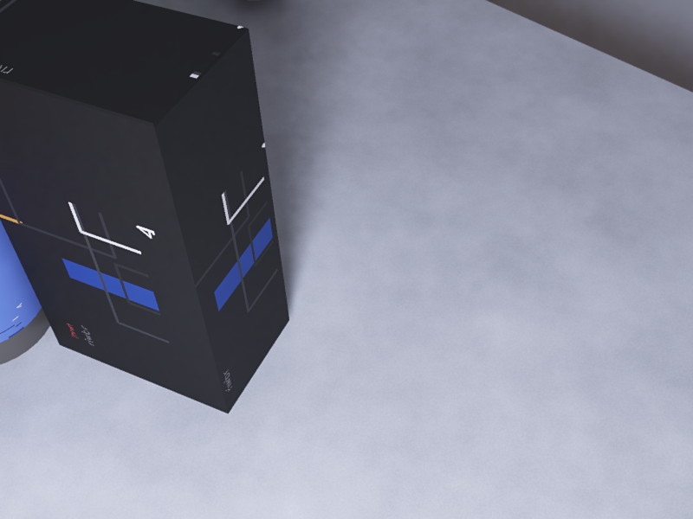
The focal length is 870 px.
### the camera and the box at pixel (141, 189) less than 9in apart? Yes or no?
No.

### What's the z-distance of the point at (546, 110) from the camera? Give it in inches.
21.3

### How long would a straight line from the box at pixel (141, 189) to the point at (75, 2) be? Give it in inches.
3.2

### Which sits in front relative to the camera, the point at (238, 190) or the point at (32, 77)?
point at (32, 77)

